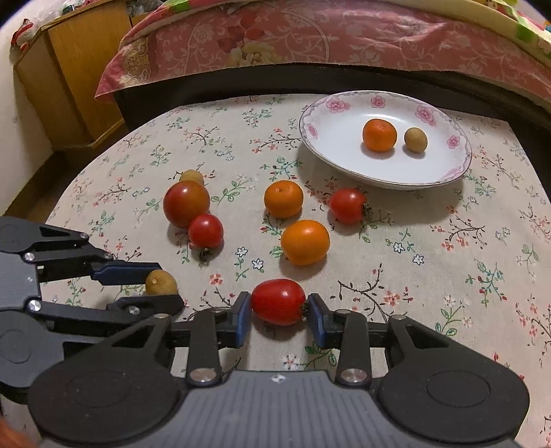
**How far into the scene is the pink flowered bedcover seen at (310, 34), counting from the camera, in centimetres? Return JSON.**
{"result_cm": 27.9}

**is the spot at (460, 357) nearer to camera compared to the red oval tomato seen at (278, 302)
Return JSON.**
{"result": true}

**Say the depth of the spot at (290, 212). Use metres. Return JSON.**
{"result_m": 0.206}

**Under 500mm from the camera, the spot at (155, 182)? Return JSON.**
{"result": true}

